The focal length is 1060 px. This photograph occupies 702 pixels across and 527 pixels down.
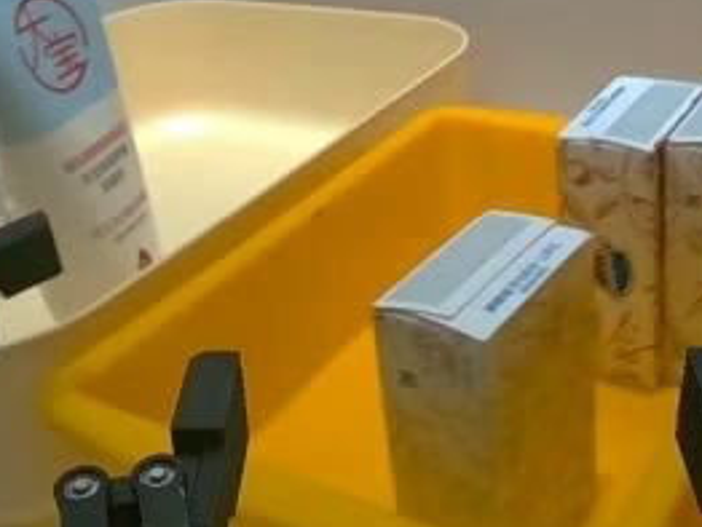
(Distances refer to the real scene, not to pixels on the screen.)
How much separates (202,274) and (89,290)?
0.071m

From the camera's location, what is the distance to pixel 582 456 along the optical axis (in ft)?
1.060

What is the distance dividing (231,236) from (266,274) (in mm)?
18

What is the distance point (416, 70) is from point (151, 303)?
289 mm

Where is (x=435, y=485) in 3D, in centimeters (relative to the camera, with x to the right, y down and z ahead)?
(2.3, 6.0, 29.1)

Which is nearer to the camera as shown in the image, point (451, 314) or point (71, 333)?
point (451, 314)

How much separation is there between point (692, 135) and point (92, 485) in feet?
0.806

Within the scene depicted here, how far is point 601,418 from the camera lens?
1.234ft

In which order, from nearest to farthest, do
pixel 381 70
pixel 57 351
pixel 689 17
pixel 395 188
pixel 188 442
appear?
1. pixel 188 442
2. pixel 57 351
3. pixel 395 188
4. pixel 689 17
5. pixel 381 70

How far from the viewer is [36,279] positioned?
0.949ft

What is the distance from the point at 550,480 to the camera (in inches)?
12.08

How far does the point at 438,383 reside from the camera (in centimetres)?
27.2

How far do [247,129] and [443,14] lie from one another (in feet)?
0.500

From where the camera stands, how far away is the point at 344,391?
41.2cm

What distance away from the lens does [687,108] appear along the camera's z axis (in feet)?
1.184

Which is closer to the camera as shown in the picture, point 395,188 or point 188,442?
point 188,442

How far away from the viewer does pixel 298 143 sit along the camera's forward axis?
25.11 inches

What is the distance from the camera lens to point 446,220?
482 mm

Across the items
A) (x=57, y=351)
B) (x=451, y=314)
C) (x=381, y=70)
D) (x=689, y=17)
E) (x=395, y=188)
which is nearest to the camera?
(x=451, y=314)

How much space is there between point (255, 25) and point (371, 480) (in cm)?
35.7

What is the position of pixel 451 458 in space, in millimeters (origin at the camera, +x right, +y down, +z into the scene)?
(27, 51, 282)

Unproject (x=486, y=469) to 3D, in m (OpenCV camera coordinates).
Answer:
(0.035, 0.053, 0.276)

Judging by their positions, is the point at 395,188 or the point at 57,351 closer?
the point at 57,351
